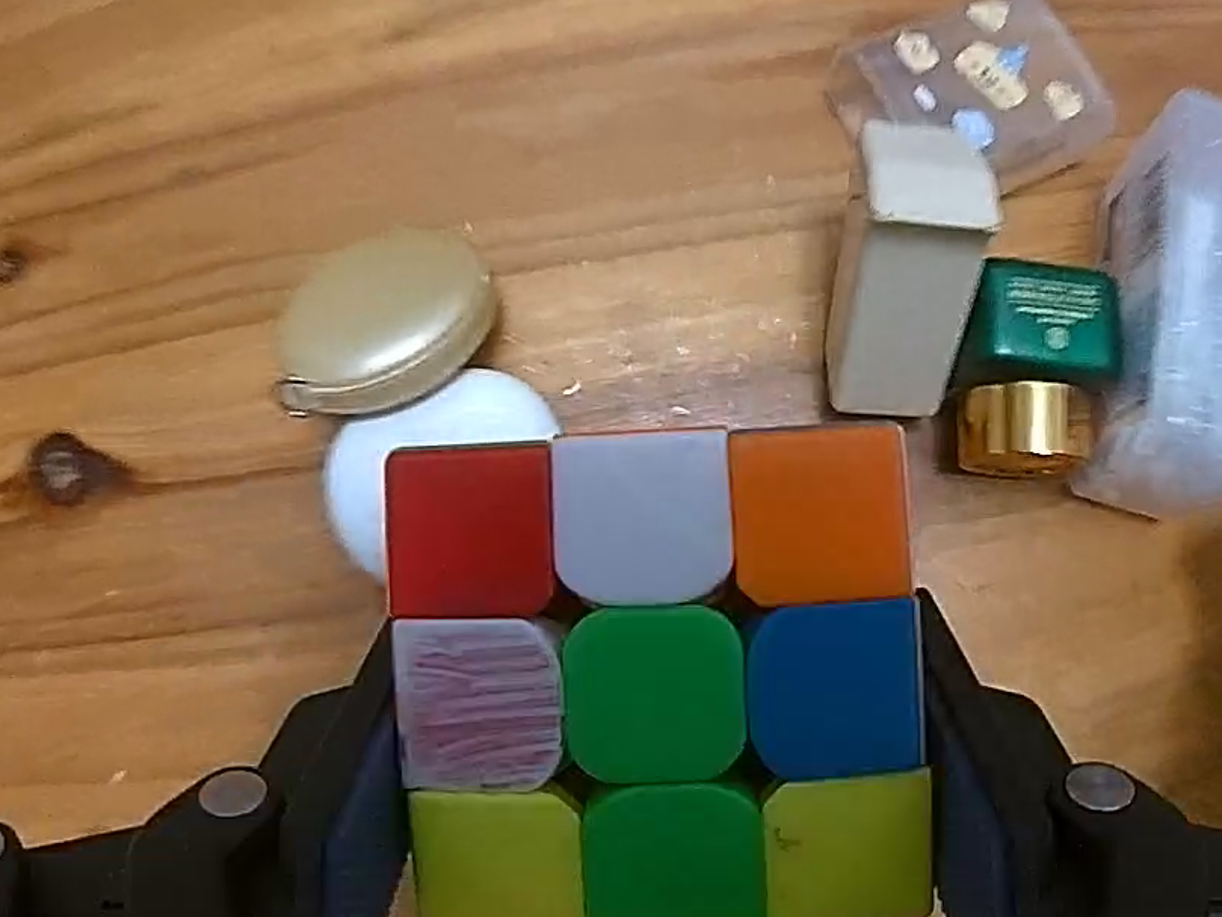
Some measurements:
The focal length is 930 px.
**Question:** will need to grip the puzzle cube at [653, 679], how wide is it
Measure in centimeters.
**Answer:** 1.6 cm.

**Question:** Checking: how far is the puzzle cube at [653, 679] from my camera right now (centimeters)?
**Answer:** 7.9 cm.

